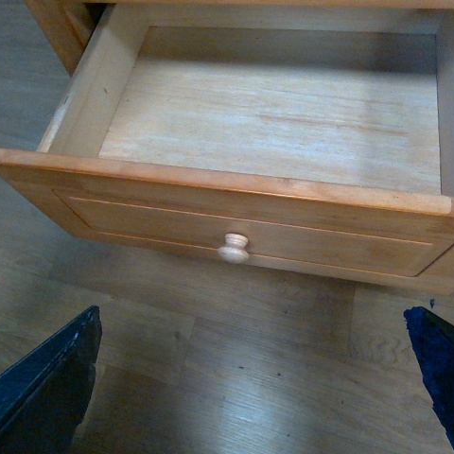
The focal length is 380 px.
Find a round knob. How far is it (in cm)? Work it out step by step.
Location: (232, 253)
Edge pixels: (233, 234), (233, 262)
Size in pixels = 262 - 234 = 28 px
Actual size ~ 2.2 cm
Depth = focal length * actual size / size in pixels = 380 * 2.2 / 28 = 29.9 cm
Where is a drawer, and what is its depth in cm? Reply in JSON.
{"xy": [324, 134], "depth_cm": 36.9}
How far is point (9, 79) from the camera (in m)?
0.913
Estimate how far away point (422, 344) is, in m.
0.093
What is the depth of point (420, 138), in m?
0.353
